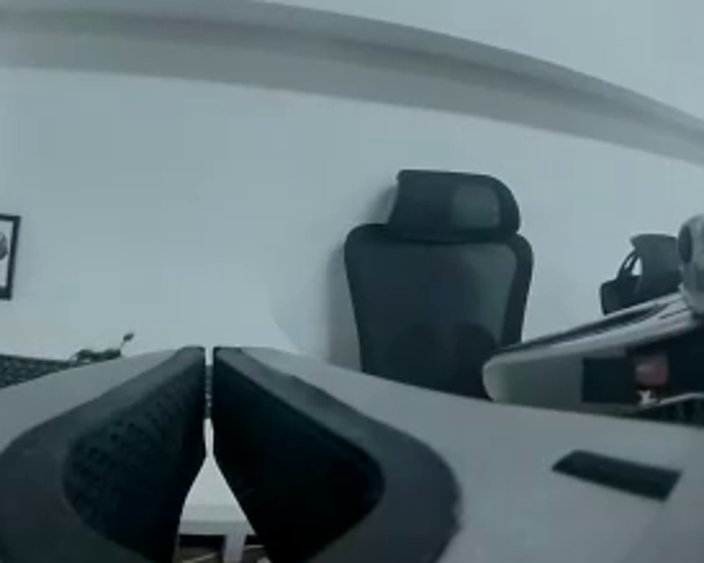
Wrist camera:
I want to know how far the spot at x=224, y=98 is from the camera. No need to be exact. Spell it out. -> eighty-four centimetres
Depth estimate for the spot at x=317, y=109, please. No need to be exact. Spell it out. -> ninety-five centimetres
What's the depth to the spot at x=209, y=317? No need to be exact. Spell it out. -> ninety-one centimetres
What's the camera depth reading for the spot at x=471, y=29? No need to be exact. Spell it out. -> ninety-two centimetres
